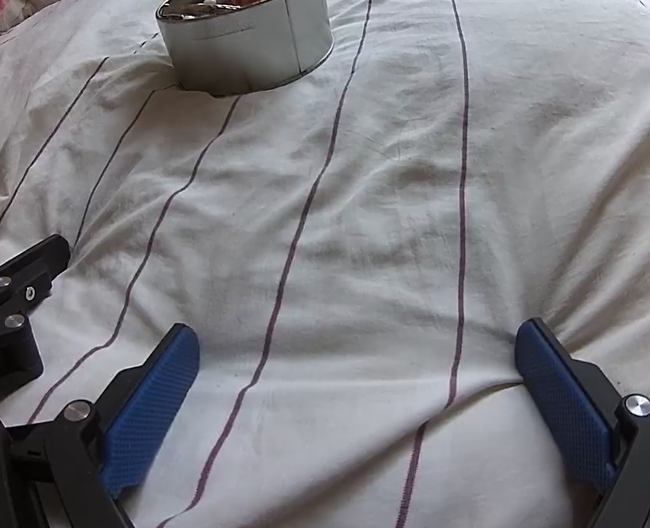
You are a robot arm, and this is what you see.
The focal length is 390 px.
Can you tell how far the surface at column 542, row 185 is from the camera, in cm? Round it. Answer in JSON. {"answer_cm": 12}
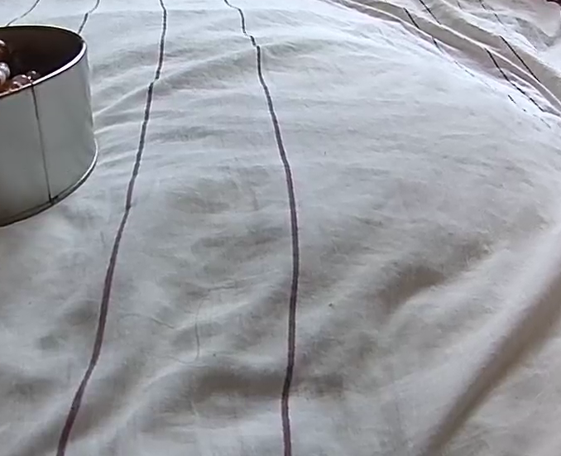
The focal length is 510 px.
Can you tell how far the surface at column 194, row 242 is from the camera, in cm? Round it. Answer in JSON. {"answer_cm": 15}
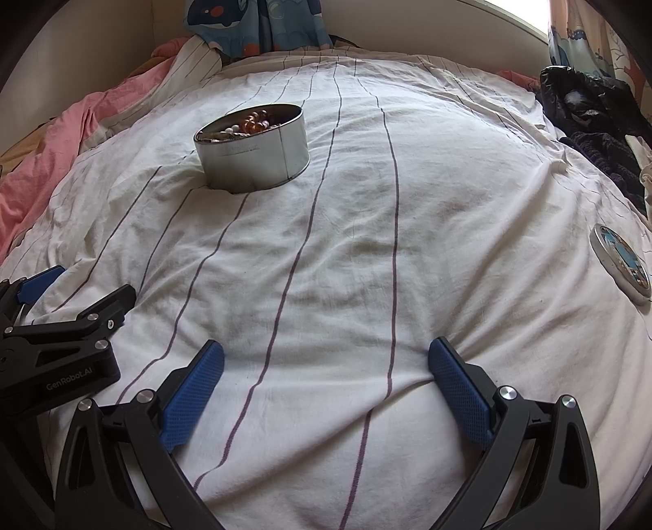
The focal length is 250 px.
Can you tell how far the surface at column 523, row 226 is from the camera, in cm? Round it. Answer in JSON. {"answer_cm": 13}
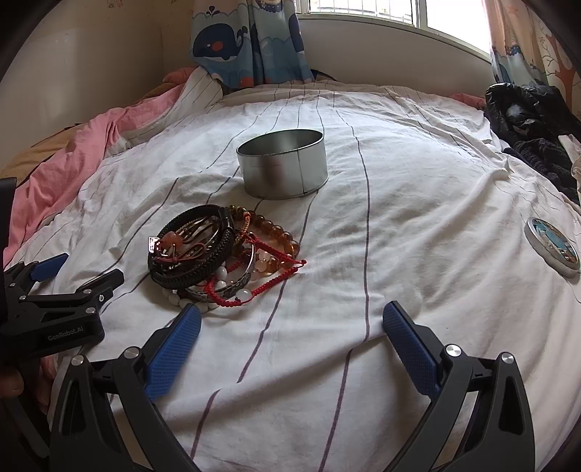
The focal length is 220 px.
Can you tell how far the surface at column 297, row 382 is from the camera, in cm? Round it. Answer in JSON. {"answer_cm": 9}
